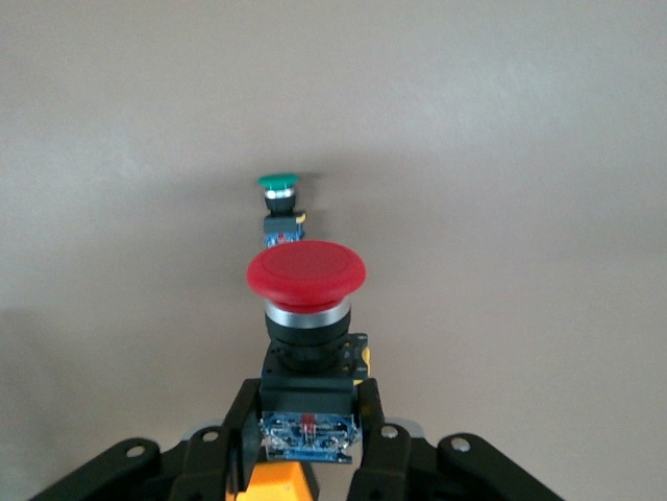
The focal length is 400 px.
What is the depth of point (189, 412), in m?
0.493
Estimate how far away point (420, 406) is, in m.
0.448
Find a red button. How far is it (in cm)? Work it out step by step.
Position in the image: (306, 276)
Endpoints: (247, 276), (365, 276)
Apparent size = 365 - 247 = 118 px
True size: about 4.0 cm
Distance from the camera = focal length * true size / apparent size = 400 * 4.0 / 118 = 13.6 cm
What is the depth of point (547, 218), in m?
0.375
